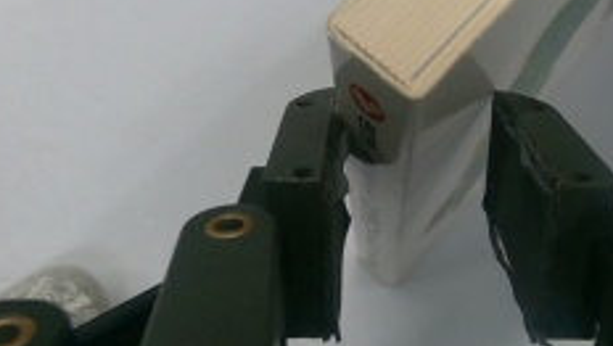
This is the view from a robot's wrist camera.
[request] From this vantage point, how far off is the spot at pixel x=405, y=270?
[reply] ~17.8 cm
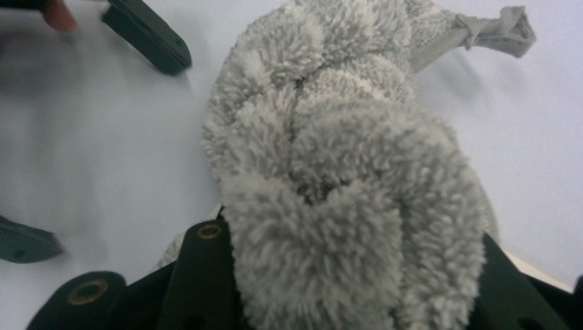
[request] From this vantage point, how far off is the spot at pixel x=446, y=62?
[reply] ~17.2 cm
